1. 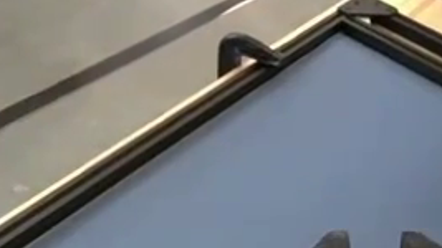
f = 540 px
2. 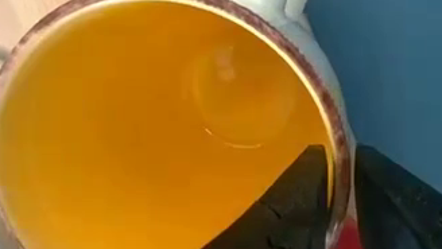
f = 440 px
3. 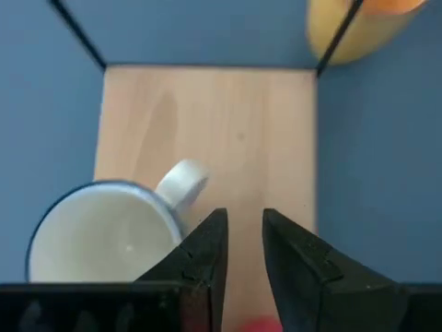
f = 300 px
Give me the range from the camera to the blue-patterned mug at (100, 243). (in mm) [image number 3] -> The camera is separated from the blue-patterned mug at (100, 243) by 164 mm.
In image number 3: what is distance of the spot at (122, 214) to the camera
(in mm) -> From where the picture was taken, the spot at (122, 214) is about 163 mm away.
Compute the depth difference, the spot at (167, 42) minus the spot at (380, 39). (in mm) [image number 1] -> The camera's distance to the spot at (167, 42) is greater than its distance to the spot at (380, 39) by 1523 mm.
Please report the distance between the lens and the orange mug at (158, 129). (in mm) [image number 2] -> Along the camera's viewing axis, the orange mug at (158, 129) is 150 mm out.
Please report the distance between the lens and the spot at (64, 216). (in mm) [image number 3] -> Relative to the camera, the spot at (64, 216) sits at a depth of 153 mm.
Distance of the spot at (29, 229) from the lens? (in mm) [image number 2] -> The range from the camera to the spot at (29, 229) is 121 mm.
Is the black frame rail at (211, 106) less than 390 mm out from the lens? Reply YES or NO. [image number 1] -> NO.
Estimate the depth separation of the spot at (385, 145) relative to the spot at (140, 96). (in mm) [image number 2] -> Along the depth axis, the spot at (385, 145) lies beyond the spot at (140, 96) by 90 mm.
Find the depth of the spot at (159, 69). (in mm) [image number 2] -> The spot at (159, 69) is at a depth of 142 mm.
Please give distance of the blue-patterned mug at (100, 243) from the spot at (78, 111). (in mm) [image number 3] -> In the real scene, the blue-patterned mug at (100, 243) and the spot at (78, 111) are separated by 205 mm, point to point.
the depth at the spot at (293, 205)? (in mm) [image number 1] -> The range from the camera to the spot at (293, 205) is 511 mm.
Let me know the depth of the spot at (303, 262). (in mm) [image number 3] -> The depth of the spot at (303, 262) is 67 mm.
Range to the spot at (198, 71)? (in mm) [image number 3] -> From the look of it, the spot at (198, 71) is 276 mm from the camera.
